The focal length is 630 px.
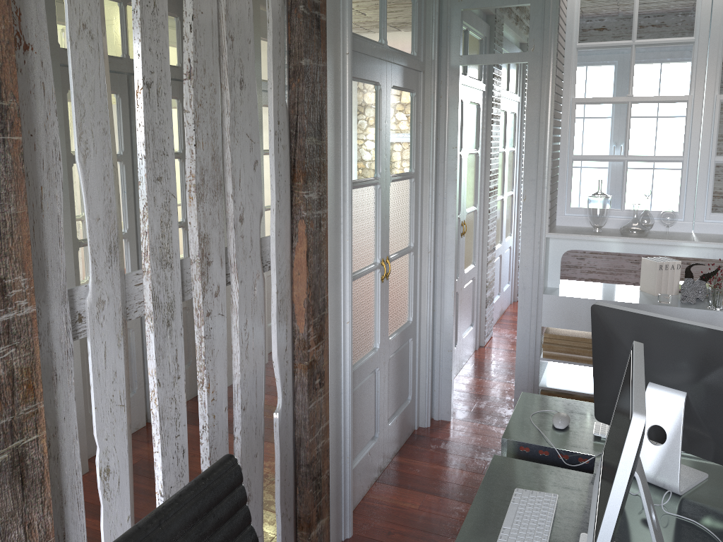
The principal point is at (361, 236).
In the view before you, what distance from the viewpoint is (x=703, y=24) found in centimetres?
331

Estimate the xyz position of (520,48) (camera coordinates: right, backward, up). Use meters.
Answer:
(0.87, -3.42, 1.03)

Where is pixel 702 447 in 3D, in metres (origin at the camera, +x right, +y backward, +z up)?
(0.98, -1.80, -0.61)

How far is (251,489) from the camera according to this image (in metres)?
2.08

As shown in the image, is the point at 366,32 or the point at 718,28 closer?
the point at 366,32

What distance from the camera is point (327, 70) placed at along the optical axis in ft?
7.56

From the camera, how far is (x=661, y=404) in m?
1.81

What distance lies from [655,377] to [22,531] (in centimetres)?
165

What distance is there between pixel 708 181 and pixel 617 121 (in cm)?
59

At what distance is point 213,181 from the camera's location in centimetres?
179

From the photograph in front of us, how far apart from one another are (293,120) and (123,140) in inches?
66.7

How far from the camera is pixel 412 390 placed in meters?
3.65

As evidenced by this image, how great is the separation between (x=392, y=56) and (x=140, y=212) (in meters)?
1.78

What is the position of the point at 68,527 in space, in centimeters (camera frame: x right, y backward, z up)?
(-65, -138, -65)

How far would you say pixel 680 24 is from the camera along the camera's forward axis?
133 inches

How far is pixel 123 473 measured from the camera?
60.4 inches

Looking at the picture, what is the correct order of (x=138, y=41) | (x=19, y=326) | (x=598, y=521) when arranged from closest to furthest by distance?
1. (x=19, y=326)
2. (x=598, y=521)
3. (x=138, y=41)

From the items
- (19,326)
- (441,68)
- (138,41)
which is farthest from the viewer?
(441,68)

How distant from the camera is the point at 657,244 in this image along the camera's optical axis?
3.42m

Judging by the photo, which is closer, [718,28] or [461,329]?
[718,28]

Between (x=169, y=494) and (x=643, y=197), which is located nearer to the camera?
(x=169, y=494)

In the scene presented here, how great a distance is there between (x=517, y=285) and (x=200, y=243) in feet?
17.6

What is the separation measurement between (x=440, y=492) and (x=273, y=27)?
90.9 inches
